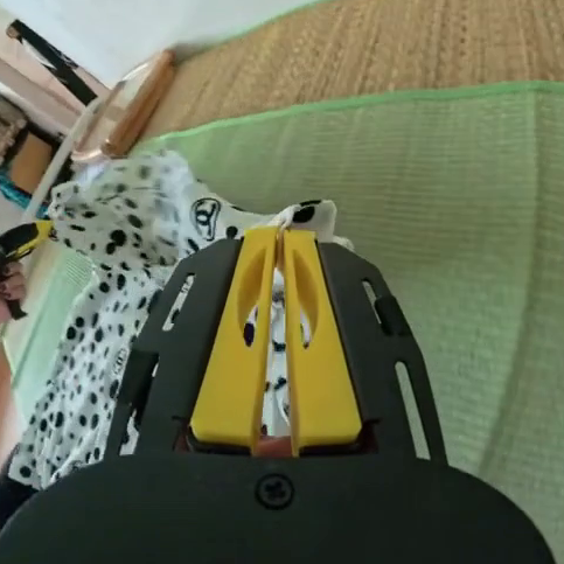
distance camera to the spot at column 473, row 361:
203 millimetres
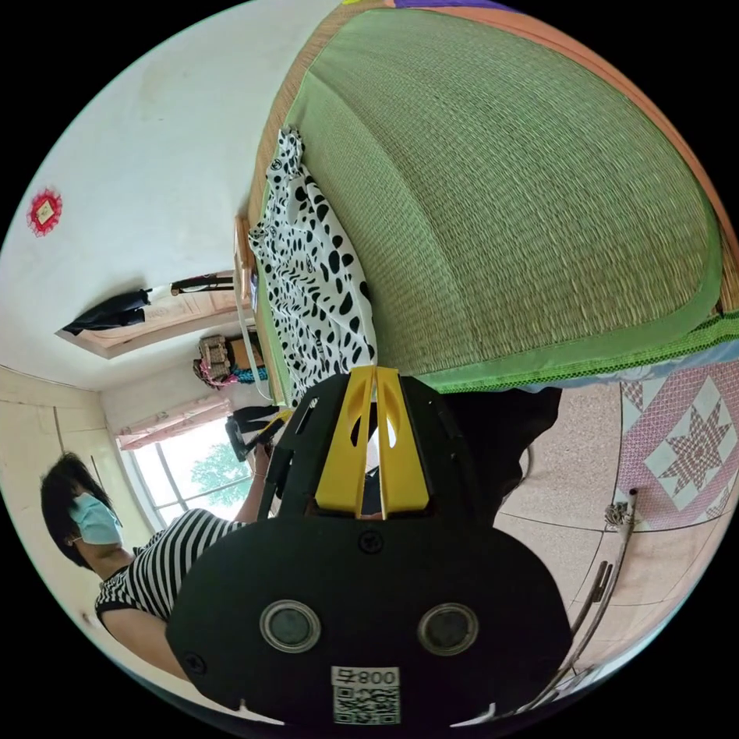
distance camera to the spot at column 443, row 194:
126 millimetres
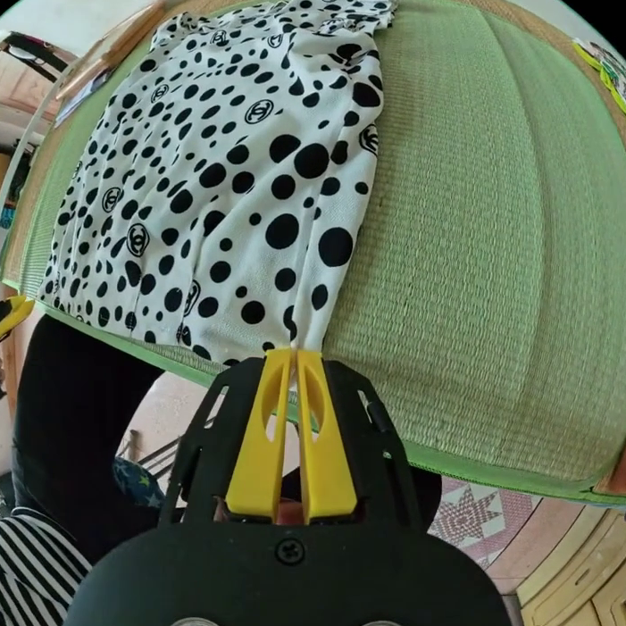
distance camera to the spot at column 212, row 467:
58 millimetres
